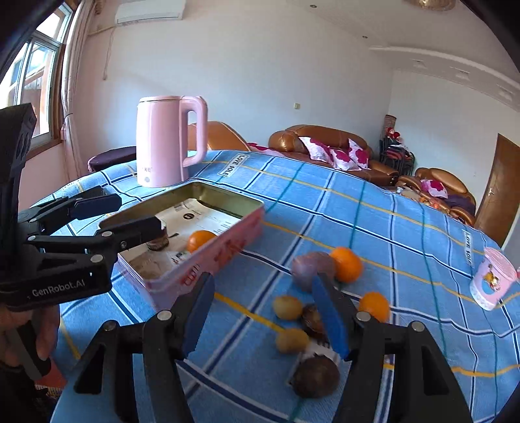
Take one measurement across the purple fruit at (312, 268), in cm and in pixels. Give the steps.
Real size ≈ 4.6 cm
Edges: (293, 280), (331, 257)
Apparent size = sqrt((331 - 293)^2 + (280 - 257)^2) = 44 px
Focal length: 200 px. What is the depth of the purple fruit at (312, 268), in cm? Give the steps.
Depth = focal length * real size / apparent size = 200 * 4.6 / 44 = 20.9 cm
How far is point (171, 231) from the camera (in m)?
0.276
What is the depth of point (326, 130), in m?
2.611
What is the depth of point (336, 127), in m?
2.886
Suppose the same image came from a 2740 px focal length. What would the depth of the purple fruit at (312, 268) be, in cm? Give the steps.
Depth = focal length * real size / apparent size = 2740 * 4.6 / 44 = 286.5 cm
